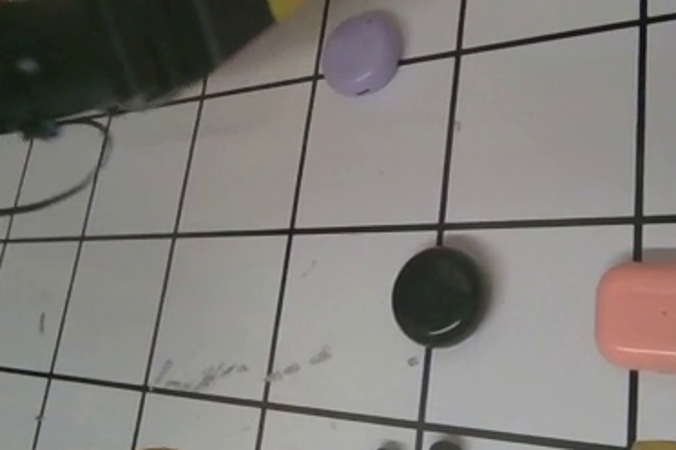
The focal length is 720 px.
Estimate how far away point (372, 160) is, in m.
0.408
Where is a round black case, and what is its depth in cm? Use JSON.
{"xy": [439, 296], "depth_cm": 34.2}
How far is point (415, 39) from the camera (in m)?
0.418
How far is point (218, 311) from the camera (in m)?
0.437
